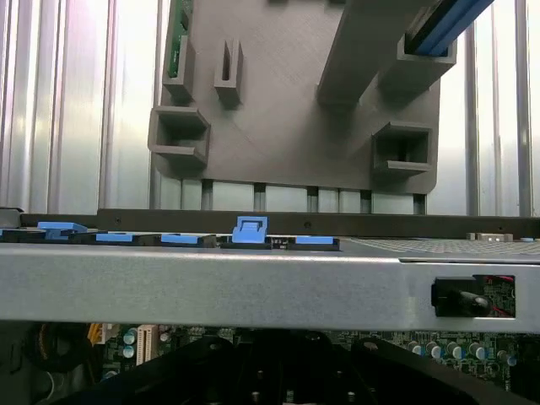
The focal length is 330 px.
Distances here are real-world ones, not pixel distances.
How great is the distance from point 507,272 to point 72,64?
308mm

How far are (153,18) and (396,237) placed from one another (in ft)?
0.826

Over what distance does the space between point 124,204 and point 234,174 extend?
0.087 m

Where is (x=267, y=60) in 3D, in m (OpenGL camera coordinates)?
(-0.002, 0.111, -0.252)

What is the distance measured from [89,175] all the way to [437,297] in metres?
0.253

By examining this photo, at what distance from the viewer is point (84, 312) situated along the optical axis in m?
0.078

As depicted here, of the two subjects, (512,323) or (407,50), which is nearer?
(512,323)

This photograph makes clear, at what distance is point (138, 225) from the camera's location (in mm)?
236

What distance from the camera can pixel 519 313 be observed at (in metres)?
0.077

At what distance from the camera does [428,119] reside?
0.248m

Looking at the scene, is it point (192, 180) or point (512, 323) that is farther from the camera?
point (192, 180)

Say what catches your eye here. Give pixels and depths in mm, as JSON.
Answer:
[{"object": "tray", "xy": [287, 126], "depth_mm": 249}]

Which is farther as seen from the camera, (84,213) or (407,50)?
(84,213)

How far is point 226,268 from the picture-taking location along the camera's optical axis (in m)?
0.079

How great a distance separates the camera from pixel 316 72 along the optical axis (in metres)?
0.252

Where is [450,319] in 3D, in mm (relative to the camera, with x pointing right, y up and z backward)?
(43, -27, -78)

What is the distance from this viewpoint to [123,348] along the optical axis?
225 mm

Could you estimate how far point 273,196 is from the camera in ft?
0.823
